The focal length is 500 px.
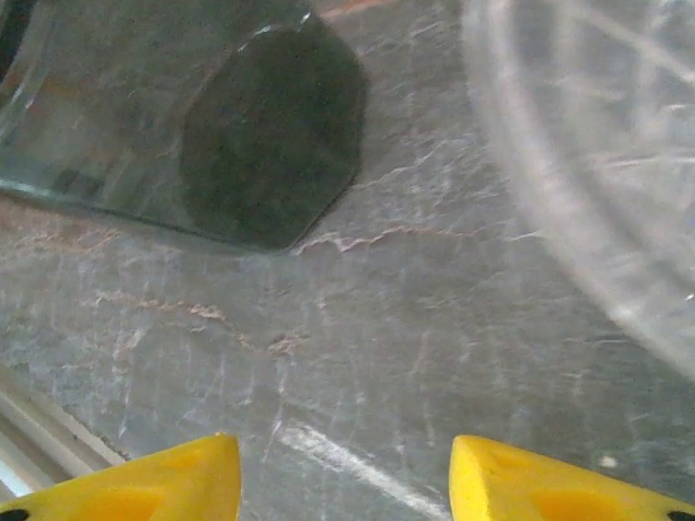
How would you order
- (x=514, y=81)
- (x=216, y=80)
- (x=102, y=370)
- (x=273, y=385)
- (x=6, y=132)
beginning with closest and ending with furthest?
(x=6, y=132) < (x=216, y=80) < (x=514, y=81) < (x=273, y=385) < (x=102, y=370)

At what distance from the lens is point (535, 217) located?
0.131m

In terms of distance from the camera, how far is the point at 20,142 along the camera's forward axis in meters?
0.087

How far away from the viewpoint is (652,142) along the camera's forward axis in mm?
121

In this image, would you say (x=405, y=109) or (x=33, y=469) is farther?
(x=33, y=469)

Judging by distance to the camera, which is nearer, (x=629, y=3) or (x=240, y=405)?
(x=629, y=3)

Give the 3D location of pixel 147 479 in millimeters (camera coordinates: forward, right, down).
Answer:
(71, -29, 32)

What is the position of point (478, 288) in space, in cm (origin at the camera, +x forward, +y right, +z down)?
(13.6, 3.6, 0.8)

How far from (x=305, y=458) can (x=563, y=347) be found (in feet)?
0.275

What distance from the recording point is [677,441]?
108mm

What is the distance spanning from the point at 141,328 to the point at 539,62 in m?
0.172

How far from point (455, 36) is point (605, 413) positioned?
4.50 inches

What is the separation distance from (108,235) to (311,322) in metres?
0.118

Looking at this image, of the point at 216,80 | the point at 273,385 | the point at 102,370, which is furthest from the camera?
the point at 102,370

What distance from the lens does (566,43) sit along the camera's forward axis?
0.135 metres

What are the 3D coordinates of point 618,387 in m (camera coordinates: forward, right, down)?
(0.115, 0.064, 0.030)

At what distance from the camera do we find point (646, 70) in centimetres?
12.4

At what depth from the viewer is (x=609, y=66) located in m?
0.129

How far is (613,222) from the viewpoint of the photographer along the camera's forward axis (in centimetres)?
12.2

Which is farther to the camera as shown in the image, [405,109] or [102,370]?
[102,370]

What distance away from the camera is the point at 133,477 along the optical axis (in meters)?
0.072

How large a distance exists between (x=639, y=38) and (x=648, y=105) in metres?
0.018

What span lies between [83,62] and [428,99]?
98mm
